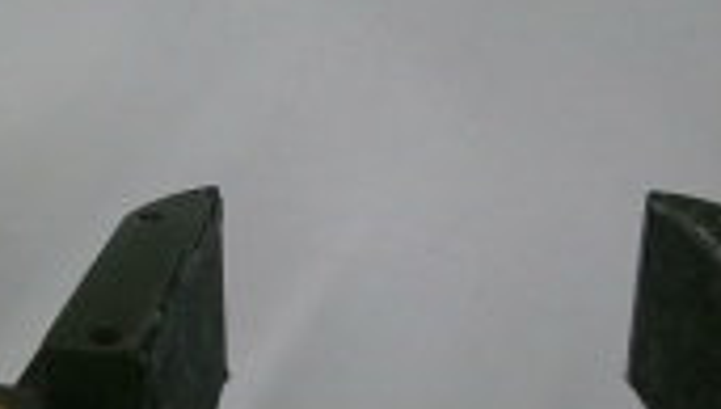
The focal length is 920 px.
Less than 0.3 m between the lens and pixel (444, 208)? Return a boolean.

true

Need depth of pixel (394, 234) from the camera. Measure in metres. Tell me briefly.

I'd estimate 0.186 m.

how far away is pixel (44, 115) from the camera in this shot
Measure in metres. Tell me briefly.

About 0.176 m from the camera.

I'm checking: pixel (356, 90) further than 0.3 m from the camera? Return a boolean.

false

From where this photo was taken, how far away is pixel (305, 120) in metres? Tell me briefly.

The depth is 0.191 m.

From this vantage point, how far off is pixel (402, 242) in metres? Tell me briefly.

Maybe 0.185 m.

